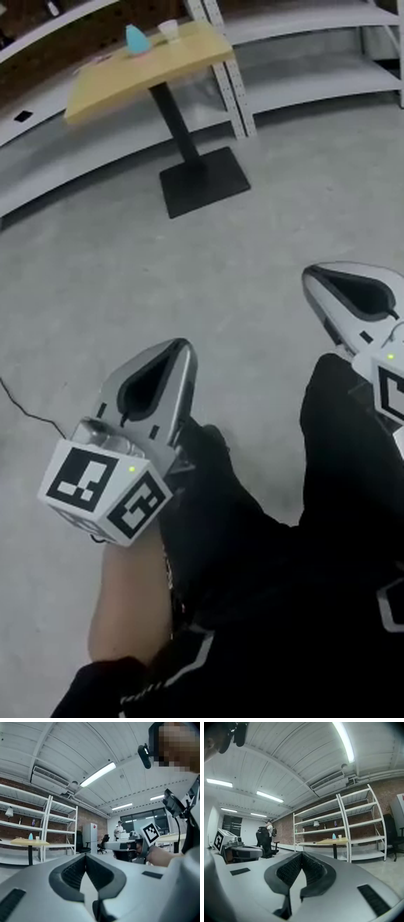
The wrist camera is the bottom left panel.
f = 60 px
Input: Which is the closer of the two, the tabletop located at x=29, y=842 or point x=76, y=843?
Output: tabletop located at x=29, y=842
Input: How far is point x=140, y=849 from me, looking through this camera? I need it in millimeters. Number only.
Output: 178
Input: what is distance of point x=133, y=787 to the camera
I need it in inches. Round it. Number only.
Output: 105
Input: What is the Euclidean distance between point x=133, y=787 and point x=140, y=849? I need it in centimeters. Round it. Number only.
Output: 329
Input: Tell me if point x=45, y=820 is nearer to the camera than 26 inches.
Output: No.
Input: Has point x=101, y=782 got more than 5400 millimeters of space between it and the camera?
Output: No.
